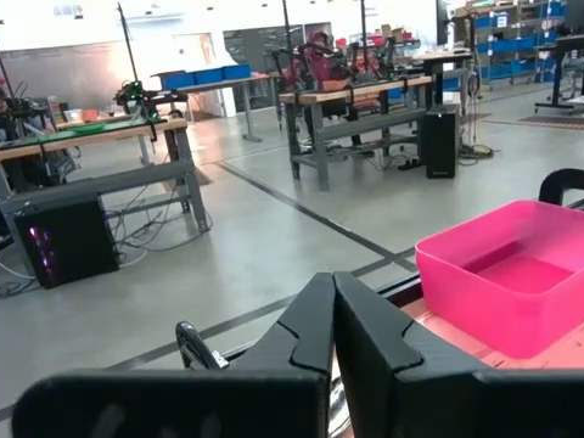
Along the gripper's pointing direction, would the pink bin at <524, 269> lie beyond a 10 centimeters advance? Yes
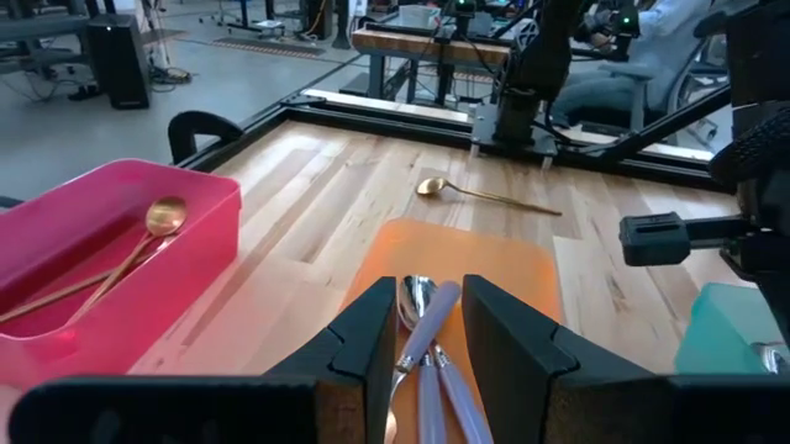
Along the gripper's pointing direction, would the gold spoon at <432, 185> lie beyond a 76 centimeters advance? No
